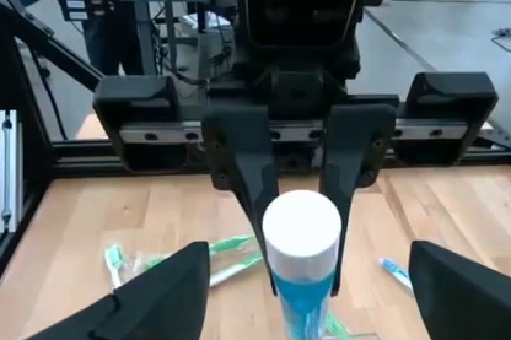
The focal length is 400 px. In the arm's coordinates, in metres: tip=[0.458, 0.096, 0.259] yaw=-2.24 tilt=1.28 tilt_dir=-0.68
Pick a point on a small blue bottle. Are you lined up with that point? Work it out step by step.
Small blue bottle: at (301, 220)
Spot straight below the gripper: (315, 258)
Gap right in the picture ≈ -0.004 m
Gap up in the picture ≈ 0.011 m
Picture right, in the arm's axes = (cos(yaw), sin(yaw)) = (cos(-2.24), sin(-2.24)) = (-0.620, -0.784)
Picture up, in the arm's axes = (-sin(yaw), cos(yaw)) = (0.784, -0.620)
Move = gap right × picture right + gap up × picture up = -0.004 × (-0.620, -0.784) + 0.011 × (0.784, -0.620) = (0.011, -0.004) m
New position = tip + move = (0.458, 0.096) + (0.011, -0.004) = (0.469, 0.092) m
Distance to move = √(0.011² + (-0.004)²) = 0.012 m
Lined up (within 0.02 m)? 0.012 < 0.02, so yes
